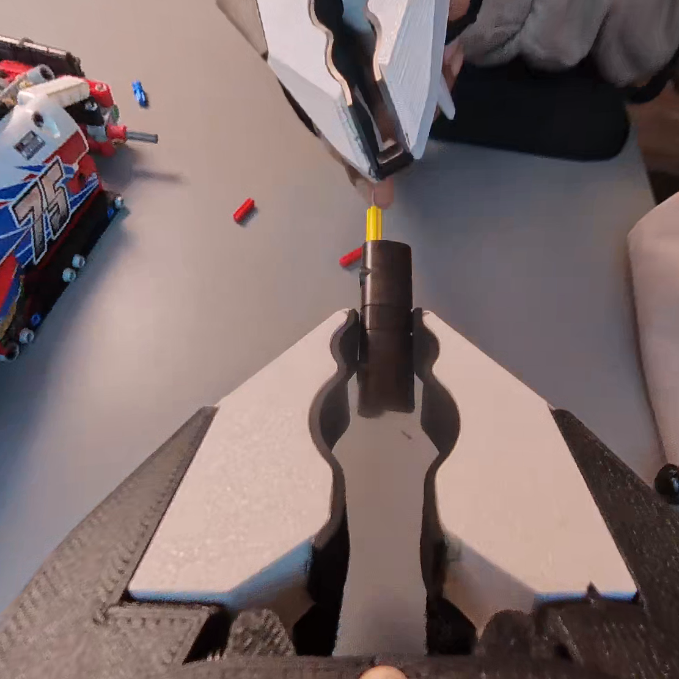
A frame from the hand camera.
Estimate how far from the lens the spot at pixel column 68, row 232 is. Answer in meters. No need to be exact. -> 0.23m
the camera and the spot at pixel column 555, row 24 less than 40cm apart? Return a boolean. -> True
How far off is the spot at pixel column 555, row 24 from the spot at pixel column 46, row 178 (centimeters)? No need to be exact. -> 28cm
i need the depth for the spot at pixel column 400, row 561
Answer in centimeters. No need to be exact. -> 17cm
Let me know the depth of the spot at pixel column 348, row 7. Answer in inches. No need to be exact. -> 8in
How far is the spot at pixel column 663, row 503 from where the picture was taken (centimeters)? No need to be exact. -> 7cm
